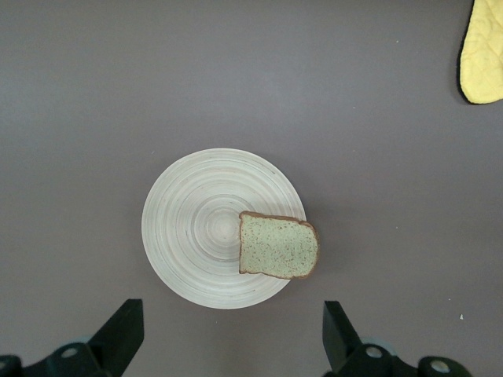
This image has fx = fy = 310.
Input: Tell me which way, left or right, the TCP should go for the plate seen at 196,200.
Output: left
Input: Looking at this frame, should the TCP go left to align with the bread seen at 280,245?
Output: no
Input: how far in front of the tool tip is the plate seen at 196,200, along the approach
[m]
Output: 0.399 metres
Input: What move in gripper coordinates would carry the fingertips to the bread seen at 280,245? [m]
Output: right by 0.055 metres, down by 0.063 metres, forward by 0.362 metres
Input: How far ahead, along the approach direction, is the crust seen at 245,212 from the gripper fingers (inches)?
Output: 15.3 inches
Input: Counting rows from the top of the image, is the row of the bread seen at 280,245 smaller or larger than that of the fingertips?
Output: smaller
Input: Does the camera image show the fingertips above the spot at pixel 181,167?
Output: no
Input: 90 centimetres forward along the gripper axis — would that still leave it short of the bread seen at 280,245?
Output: no
